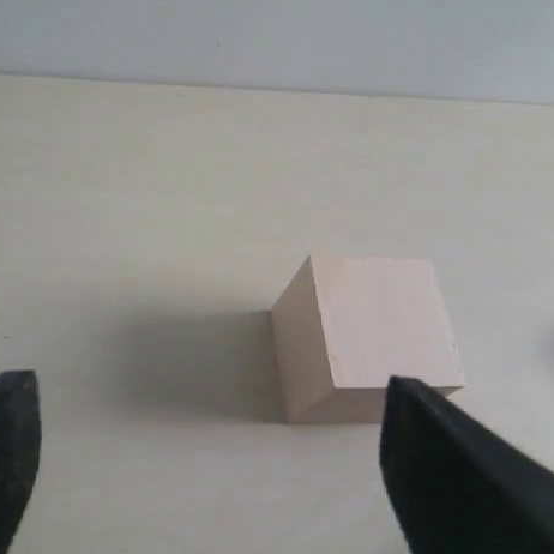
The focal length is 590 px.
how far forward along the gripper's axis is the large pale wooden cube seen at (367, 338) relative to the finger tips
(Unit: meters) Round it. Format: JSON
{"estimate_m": 0.19}
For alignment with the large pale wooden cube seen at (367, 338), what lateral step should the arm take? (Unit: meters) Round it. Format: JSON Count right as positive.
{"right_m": 0.08}
